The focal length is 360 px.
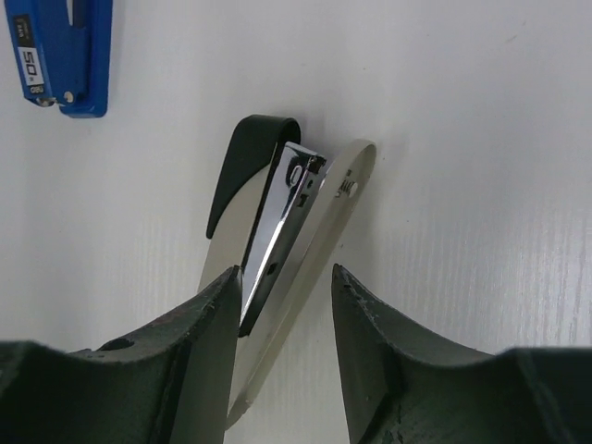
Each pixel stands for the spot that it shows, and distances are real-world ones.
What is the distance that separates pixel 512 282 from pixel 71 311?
25.8cm

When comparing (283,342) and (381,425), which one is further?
(283,342)

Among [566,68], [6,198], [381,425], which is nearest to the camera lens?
[381,425]

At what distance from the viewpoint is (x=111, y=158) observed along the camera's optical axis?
0.223 m

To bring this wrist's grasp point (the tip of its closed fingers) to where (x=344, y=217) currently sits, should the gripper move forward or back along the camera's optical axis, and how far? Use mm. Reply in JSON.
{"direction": "forward", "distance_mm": 22}

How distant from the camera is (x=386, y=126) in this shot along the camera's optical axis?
0.169 m

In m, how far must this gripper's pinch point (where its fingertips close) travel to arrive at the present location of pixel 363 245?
0.045

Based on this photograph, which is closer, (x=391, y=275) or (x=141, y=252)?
(x=391, y=275)

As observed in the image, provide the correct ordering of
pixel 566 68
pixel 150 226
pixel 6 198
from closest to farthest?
pixel 566 68 → pixel 150 226 → pixel 6 198

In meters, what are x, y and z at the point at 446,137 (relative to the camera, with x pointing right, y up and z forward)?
(0.067, 0.039, 0.161)

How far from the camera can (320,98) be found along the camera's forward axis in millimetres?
179

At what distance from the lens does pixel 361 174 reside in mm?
160

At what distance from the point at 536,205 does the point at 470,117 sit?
0.046 meters

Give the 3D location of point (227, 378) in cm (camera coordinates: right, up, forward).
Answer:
(-2.1, -4.6, 10.9)

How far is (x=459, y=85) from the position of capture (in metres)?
0.159

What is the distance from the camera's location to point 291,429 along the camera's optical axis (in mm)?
189

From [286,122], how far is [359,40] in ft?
0.184

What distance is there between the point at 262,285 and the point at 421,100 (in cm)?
11.1

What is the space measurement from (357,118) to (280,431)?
16.6 cm

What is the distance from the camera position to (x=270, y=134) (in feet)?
0.526

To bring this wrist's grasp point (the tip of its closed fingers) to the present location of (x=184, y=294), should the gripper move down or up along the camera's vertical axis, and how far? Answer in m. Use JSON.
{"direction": "down", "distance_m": 0.020}

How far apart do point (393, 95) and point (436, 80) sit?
19 mm

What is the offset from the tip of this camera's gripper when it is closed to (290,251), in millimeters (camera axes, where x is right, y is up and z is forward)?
(2, 9, 7)

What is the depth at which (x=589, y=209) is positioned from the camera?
144mm

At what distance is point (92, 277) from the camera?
23.1cm

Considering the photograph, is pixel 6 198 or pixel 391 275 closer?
pixel 391 275

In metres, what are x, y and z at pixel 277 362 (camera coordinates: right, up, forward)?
(-0.010, -0.072, 0.191)
